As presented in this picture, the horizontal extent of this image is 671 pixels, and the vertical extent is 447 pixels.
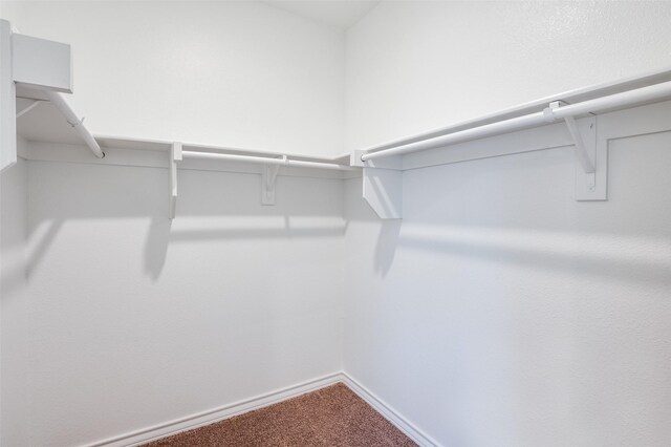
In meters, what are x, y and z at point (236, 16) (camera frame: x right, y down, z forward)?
(-0.55, -1.15, 1.79)

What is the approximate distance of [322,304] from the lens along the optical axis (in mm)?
2111

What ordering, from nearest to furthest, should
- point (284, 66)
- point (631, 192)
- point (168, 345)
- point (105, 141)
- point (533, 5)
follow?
point (631, 192) < point (533, 5) < point (105, 141) < point (168, 345) < point (284, 66)

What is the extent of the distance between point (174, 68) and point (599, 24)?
176 centimetres

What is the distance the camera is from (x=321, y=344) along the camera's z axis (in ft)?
6.94

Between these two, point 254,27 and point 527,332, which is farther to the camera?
point 254,27

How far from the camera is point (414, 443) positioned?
1.60 m

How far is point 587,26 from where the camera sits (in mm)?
1003

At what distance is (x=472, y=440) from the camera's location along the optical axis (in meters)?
1.35

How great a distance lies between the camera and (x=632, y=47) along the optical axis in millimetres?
915

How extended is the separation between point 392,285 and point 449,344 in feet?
1.40

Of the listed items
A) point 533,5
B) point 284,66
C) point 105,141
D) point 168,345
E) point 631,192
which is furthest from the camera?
point 284,66

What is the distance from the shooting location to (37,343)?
1.40m

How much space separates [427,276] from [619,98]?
100 centimetres

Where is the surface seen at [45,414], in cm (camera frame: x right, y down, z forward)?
(-128, 84, 142)

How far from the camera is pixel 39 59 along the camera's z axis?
67 cm

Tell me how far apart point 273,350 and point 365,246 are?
33.2 inches

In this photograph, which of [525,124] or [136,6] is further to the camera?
[136,6]

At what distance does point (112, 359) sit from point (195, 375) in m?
0.40

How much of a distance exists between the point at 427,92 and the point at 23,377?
217cm

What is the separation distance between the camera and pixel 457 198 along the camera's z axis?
1415 mm

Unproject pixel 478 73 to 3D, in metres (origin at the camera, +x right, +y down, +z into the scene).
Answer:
(0.59, -0.61, 1.32)

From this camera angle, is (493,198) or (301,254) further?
(301,254)
